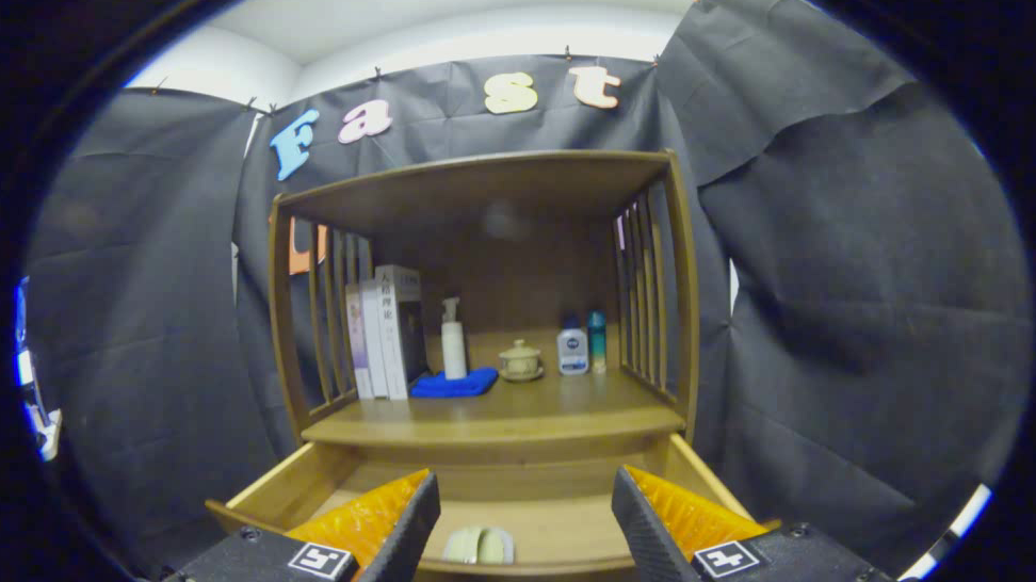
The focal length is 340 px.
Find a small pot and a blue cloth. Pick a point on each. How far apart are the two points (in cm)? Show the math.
Small pot: pixel (523, 368), depth ≈ 66.0 cm
Blue cloth: pixel (433, 386), depth ≈ 60.0 cm
Gap in the image plane ≈ 16.6 cm
Depth gap = 66.0 - 60.0 = 6.0 cm
Total distance = √(gap in the image plane² + depth gap²) = √(16.6² + 6.0²) = 17.7 cm
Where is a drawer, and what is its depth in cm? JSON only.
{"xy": [533, 490], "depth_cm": 43.0}
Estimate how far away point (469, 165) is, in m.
0.358
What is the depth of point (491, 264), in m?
0.710
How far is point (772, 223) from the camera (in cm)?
63.7
